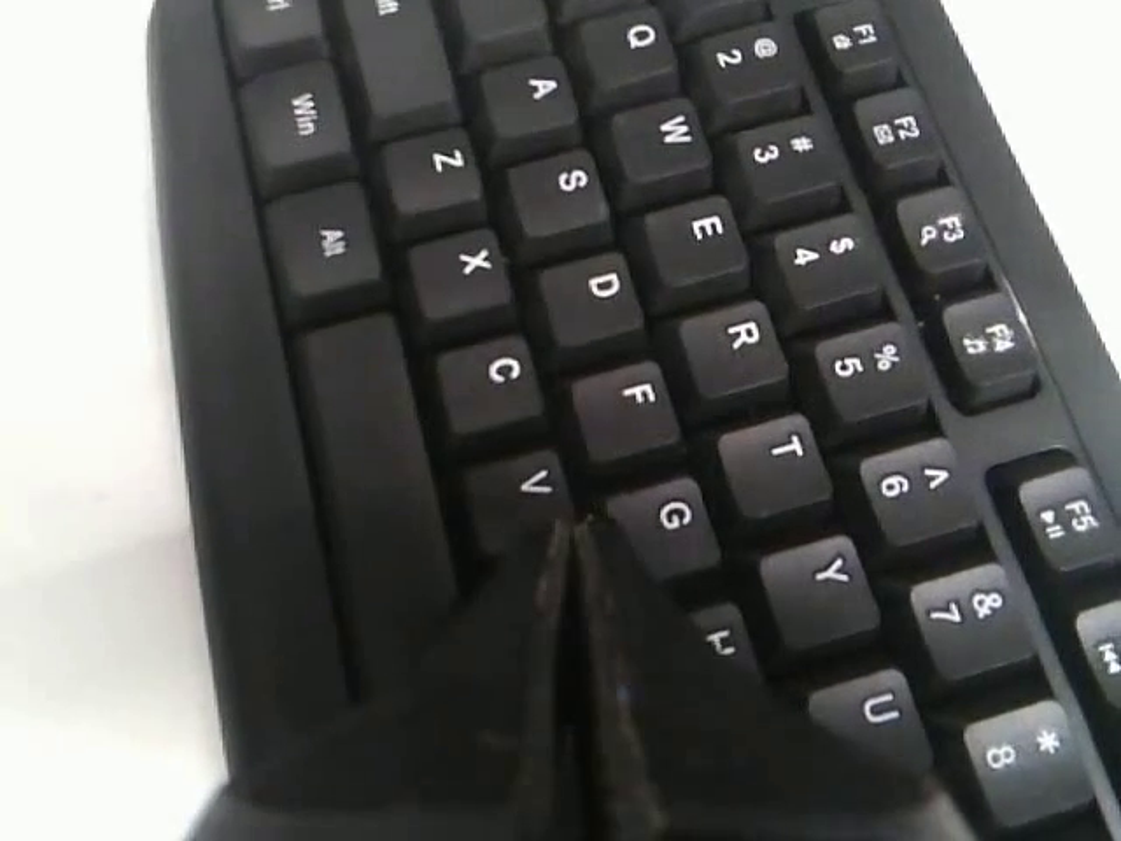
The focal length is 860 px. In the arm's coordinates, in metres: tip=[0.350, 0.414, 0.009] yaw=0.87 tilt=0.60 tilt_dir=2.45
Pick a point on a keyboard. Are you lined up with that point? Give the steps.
Keyboard: pixel (703, 272)
Spot straight below the gripper: (570, 627)
Offset right in the image ≈ 0.021 m
Offset up in the image ≈ 0.054 m
Image right, in the arm's axes = (cos(yaw), sin(yaw)) = (cos(0.87), sin(0.87)) = (0.645, 0.764)
Image up, in the arm's axes = (-sin(yaw), cos(yaw)) = (-0.764, 0.645)
Move = offset right × image right + offset up × image up = 0.021 × (0.645, 0.764) + 0.054 × (-0.764, 0.645) = (-0.028, 0.051) m
Target = tip + move = (0.350, 0.414) + (-0.028, 0.051) = (0.322, 0.465) m
Distance to move = √((-0.028)² + 0.051²) = 0.058 m
Lined up (within 0.02 m)? 0.058 ≥ 0.02, so no
